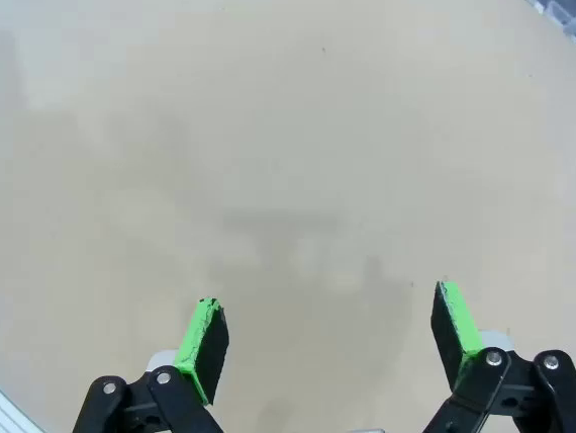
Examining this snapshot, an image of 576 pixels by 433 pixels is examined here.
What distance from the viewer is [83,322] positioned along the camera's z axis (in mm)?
237

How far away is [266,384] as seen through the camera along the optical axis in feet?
0.803

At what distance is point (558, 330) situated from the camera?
26.6cm

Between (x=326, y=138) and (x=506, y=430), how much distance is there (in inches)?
12.17

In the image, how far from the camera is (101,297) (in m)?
0.240

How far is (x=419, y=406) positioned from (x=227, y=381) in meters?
0.152

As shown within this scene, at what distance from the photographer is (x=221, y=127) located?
25.5 centimetres

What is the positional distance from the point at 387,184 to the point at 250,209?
0.332 feet

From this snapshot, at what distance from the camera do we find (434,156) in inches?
10.46

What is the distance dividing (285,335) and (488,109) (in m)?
0.248

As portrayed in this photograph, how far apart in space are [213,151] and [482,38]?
0.264m

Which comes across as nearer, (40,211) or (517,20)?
(40,211)

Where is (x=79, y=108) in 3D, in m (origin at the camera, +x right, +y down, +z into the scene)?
(-0.165, -0.085, 0.249)

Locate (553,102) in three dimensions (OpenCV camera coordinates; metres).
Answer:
(0.261, -0.112, 0.282)

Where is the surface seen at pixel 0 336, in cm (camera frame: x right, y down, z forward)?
(-24.3, 10.2, 23.0)

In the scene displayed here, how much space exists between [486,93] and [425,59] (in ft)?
0.206

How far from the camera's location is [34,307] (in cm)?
23.5

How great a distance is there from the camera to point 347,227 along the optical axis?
257 millimetres

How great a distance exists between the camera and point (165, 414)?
0.249 ft
